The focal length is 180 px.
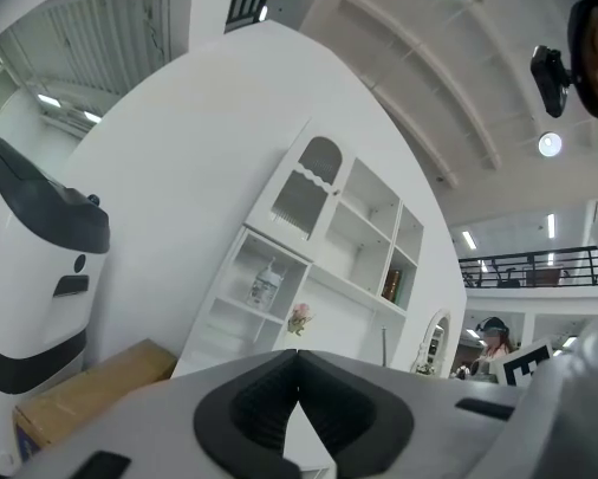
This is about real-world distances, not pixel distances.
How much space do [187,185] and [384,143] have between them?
1.650m

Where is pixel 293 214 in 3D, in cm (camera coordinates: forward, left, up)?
(68.6, 2.0, 9.6)

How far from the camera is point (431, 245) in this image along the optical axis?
1556 millimetres

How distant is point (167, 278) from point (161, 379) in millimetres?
413

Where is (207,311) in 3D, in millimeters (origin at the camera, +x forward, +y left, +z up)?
(512, 300, -230)

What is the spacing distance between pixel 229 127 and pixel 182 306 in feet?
3.209

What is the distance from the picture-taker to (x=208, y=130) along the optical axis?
2.831ft

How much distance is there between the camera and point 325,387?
2.80 inches

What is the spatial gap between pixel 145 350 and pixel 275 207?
74.6 centimetres

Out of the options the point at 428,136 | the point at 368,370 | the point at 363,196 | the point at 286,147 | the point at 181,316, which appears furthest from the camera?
the point at 428,136

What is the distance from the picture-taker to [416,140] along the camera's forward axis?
14.050ft

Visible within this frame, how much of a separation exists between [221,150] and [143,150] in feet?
1.364

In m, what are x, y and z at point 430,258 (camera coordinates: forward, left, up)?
(1.507, -1.282, -0.154)

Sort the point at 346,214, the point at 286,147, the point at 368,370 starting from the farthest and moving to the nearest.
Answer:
the point at 286,147
the point at 346,214
the point at 368,370

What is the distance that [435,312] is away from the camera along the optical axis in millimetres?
1432

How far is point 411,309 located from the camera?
1.262 meters

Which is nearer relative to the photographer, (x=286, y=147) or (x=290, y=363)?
(x=290, y=363)

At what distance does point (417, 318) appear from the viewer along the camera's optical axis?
128.6 cm

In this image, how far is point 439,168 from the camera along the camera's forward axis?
4.464 metres

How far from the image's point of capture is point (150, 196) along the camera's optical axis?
69.2 cm

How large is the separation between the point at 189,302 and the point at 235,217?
44.7 cm

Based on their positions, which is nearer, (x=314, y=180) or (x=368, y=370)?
(x=368, y=370)

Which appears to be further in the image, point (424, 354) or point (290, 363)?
point (424, 354)
